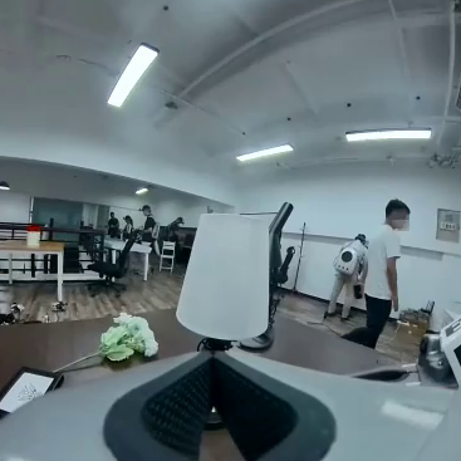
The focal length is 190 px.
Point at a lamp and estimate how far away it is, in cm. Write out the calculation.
Pixel: (226, 273)
Opposite edges: (220, 338), (229, 213)
Span in pixels = sqrt((229 - 220)**2 + (338 - 213)**2) = 125 px
Real span ~ 17.1 cm
Depth = focal length * real span / span in pixels = 190 * 17.1 / 125 = 26.0 cm
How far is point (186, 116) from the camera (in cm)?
303.6
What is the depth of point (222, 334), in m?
0.243
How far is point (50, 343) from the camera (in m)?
0.409
